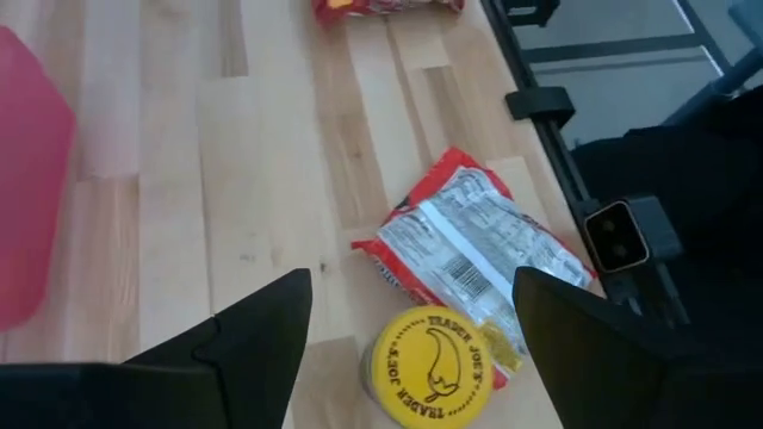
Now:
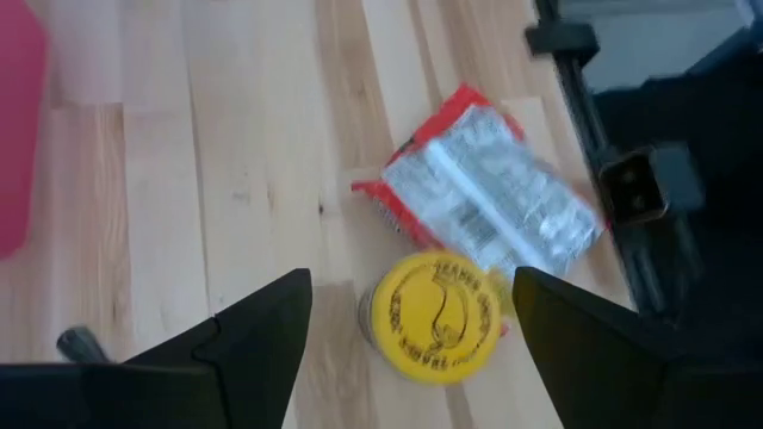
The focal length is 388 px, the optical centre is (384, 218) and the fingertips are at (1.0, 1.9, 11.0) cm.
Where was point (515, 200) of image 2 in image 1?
[506, 253]
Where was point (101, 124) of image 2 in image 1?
[119, 195]
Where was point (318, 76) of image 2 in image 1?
[318, 143]
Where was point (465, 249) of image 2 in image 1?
[458, 302]
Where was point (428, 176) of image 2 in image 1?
[422, 233]
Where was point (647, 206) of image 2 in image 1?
[630, 254]
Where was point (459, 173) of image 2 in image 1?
[452, 229]
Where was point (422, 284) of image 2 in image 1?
[418, 337]
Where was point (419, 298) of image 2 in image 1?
[415, 351]
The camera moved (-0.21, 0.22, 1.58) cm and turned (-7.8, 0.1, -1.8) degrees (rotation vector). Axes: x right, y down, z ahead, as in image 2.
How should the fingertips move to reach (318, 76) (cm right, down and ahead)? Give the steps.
Same point in image 1: (318, 143)
Lens distortion: small
With the camera's turn undone = (318, 143) rotated by (7.8, -0.1, 1.8) degrees = (318, 84)
Parallax in y = 84 - 76 = 8 px, too small to triangulate
Estimated depth ≈ 28.1 cm
Right of the camera = (x - centre x) · depth / focal length = (318 - 384) · 28.1 / 388 = -4.8 cm
Down from the camera = (y - centre y) · depth / focal length = (76 - 218) · 28.1 / 388 = -10.3 cm
From the fingertips = (right, down, depth) - fingertips = (-4.8, -10.3, 28.1) - (1.0, 1.9, 11.0) = (-5.8, -12.2, 17.1) cm
If I closed now, would that point be between the fingertips? no
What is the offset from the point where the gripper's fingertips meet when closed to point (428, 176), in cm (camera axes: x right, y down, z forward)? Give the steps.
Same point in image 1: (422, 233)
Lens distortion: small
With the camera's turn undone = (422, 233) rotated by (7.8, -0.1, 1.8) degrees = (422, 181)
Parallax in x = 422 - 428 = -6 px, too small to triangulate
Estimated depth ≈ 23.6 cm
Right of the camera = (x - centre x) · depth / focal length = (428 - 384) · 23.6 / 388 = 2.7 cm
Down from the camera = (y - centre y) · depth / focal length = (176 - 218) · 23.6 / 388 = -2.6 cm
From the fingertips = (right, down, depth) - fingertips = (2.7, -2.6, 23.6) - (1.0, 1.9, 11.0) = (1.7, -4.5, 12.6) cm
If I closed now, would that point be between the fingertips? no
